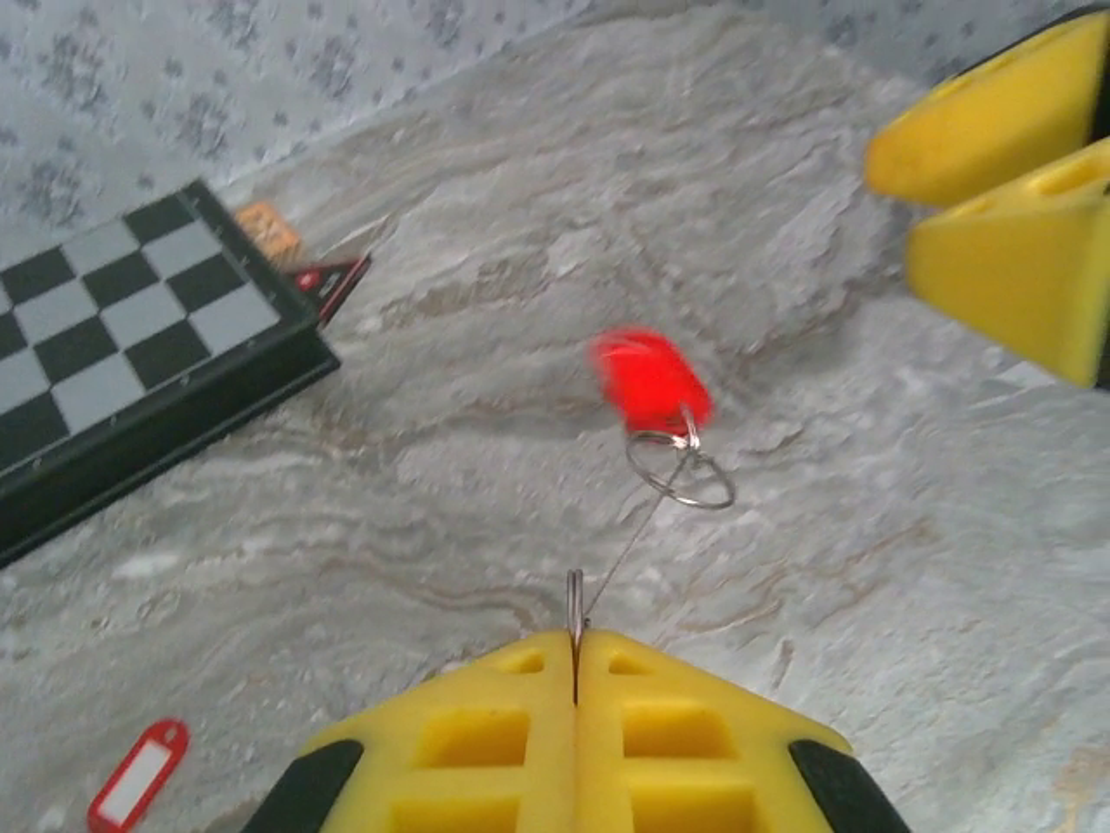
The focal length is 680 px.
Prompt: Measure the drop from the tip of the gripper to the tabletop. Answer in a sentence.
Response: I'd estimate 227 millimeters.

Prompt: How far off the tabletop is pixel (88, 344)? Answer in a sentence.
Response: Its height is 41 millimeters.

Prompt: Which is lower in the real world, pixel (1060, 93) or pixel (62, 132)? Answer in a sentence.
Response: It's pixel (62, 132).

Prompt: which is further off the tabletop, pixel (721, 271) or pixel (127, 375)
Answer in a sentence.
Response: It's pixel (127, 375).

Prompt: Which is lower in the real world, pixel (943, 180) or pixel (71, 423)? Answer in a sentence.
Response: It's pixel (71, 423).

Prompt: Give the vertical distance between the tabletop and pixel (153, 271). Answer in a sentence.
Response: It's 41 millimeters up.

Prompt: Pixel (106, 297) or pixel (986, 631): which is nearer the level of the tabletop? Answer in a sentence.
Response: Pixel (986, 631) is lower.

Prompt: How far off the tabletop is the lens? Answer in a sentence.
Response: It's 324 millimeters up.

